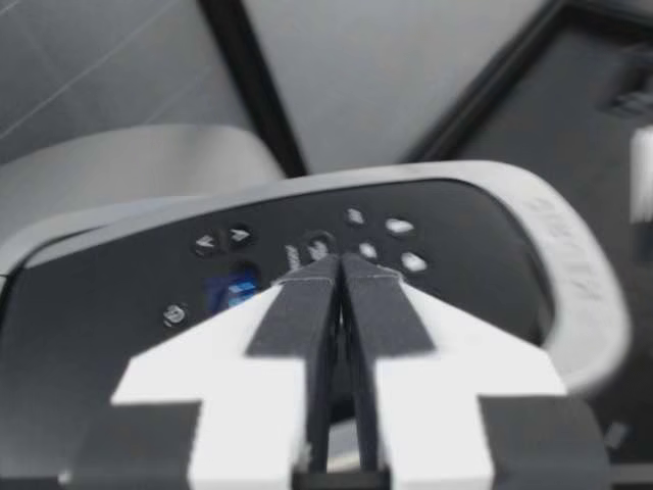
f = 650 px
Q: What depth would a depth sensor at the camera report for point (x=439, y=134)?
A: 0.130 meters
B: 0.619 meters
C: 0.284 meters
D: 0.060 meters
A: B
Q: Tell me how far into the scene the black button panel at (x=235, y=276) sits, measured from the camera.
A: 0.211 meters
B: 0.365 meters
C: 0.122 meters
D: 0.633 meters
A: A
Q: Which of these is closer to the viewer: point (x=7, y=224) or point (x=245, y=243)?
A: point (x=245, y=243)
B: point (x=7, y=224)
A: A
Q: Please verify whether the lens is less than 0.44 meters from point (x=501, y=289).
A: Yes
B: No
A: A
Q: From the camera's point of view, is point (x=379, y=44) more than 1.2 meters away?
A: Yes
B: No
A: B
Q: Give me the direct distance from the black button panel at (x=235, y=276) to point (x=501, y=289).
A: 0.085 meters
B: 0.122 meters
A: A
